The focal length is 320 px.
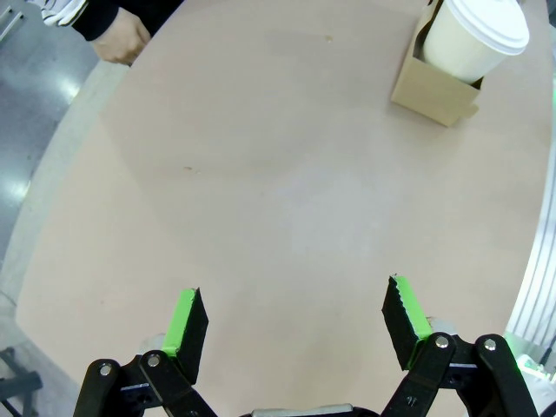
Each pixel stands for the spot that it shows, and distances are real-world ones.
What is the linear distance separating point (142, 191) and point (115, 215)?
4.8cm

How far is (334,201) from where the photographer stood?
340 mm

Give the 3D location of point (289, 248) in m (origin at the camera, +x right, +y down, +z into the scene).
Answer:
(0.013, 0.037, 0.335)

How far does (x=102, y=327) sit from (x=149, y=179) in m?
0.197

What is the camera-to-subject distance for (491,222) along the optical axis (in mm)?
320

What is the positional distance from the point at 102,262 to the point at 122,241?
0.040 m

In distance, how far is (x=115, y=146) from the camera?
0.375 metres

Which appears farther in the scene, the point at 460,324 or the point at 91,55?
the point at 91,55

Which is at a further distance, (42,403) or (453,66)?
(42,403)

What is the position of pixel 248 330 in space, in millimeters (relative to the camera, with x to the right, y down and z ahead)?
(-31, 126, 323)

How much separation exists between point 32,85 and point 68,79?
0.390m

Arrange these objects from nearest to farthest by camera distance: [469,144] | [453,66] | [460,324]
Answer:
[453,66] → [460,324] → [469,144]

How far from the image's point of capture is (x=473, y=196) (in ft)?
1.074

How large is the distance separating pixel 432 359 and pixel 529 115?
452 millimetres

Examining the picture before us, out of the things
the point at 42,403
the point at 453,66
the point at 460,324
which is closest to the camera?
the point at 453,66

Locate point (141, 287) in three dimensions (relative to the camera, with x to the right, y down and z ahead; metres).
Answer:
(-0.161, 0.087, 0.340)

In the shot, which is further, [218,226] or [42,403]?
[42,403]

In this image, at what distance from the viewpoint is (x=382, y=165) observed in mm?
342

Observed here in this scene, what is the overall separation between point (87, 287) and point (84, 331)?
0.060 meters

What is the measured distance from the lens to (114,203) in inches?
14.21

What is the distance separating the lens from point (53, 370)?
128.7cm

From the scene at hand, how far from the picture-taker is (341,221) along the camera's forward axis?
0.335 metres

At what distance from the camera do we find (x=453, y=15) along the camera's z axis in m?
0.197
